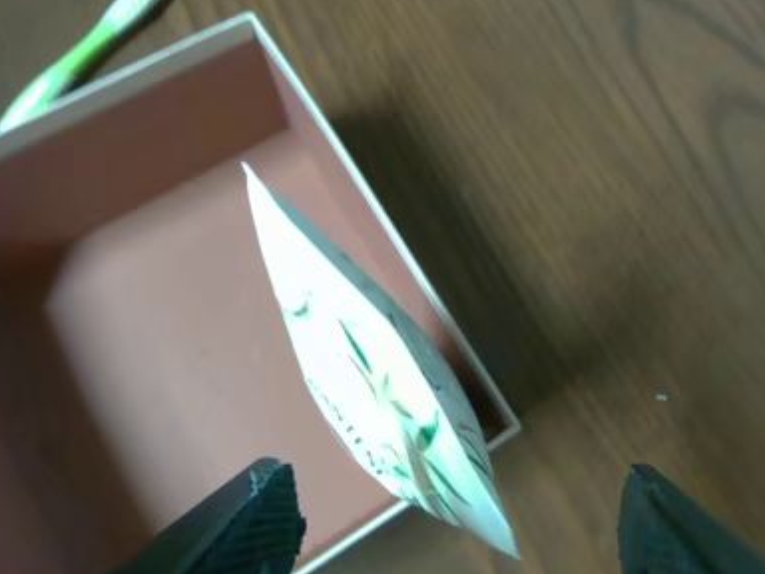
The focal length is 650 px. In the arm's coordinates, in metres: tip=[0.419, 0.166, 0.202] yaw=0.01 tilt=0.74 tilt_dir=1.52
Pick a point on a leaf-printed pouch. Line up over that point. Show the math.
Leaf-printed pouch: at (383, 383)
Going straight down, the gripper lands at: (422, 496)
Offset right in the image ≈ -0.013 m
Offset up in the image ≈ 0.027 m
Image right, in the arm's axes = (cos(yaw), sin(yaw)) = (cos(0.01), sin(0.01)) = (1.000, 0.010)
Image up, in the arm's axes = (-sin(yaw), cos(yaw)) = (-0.010, 1.000)
Move = offset right * image right + offset up * image up = -0.013 * (1.000, 0.010) + 0.027 * (-0.010, 1.000) = (-0.013, 0.027) m
Target = tip + move = (0.419, 0.166) + (-0.013, 0.027) = (0.406, 0.193) m
Distance to move = sqrt((-0.013)^2 + 0.027^2) = 0.030 m
Lined up to begin with (within 0.02 m)? 0.030 >= 0.02, so no
